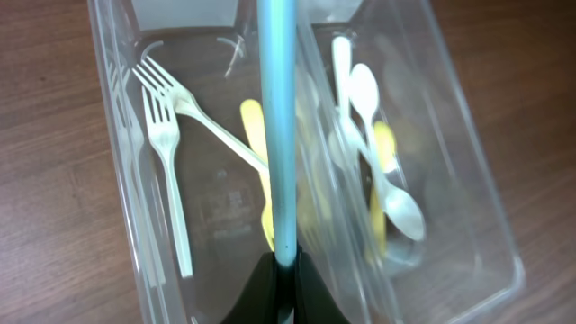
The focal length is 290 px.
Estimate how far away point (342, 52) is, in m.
0.347
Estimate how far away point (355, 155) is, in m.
0.326
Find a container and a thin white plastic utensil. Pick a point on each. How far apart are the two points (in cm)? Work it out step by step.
Container: at (438, 279), depth ≈ 33.2 cm
Thin white plastic utensil: at (163, 130), depth ≈ 27.3 cm
Gap in the image plane ≈ 33.3 cm
Depth gap = 33.2 − 27.3 = 5.9 cm
Straight-line distance = √(gap in the image plane² + depth gap²) = √(33.3² + 5.9²) = 33.8 cm
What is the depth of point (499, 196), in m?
0.384
